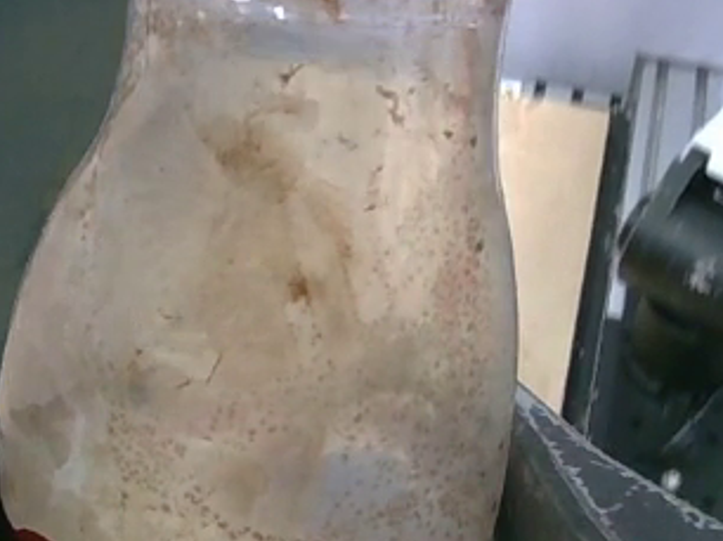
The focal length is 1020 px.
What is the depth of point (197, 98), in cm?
8.6
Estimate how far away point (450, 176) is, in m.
0.09
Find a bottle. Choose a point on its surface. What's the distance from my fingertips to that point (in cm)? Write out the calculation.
Where the fingertips would meet: at (269, 388), depth ≈ 14.8 cm
Bottle: at (253, 402), depth ≈ 9.1 cm
Ahead = object depth - fingertip depth = 9.1 - 14.8 = -5.7 cm
Right of the fingertips ≈ 0.1 cm
Down from the fingertips ≈ -0.8 cm
Straight-line distance = √(ahead² + right² + down²) = √((-5.7)² + 0.1² + (-0.8)²) = 5.8 cm
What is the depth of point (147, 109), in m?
0.09
